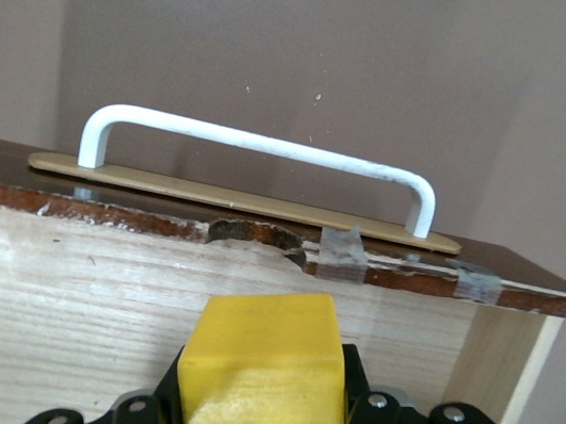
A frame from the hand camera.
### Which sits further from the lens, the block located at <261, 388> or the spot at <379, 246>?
the spot at <379, 246>

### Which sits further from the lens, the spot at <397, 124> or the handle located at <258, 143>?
the spot at <397, 124>

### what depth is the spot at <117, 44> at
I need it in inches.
11.7 in

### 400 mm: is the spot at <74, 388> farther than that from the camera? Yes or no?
no

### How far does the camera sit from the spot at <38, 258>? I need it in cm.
22.1 cm

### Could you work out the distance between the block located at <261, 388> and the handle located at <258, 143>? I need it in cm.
10.2 cm

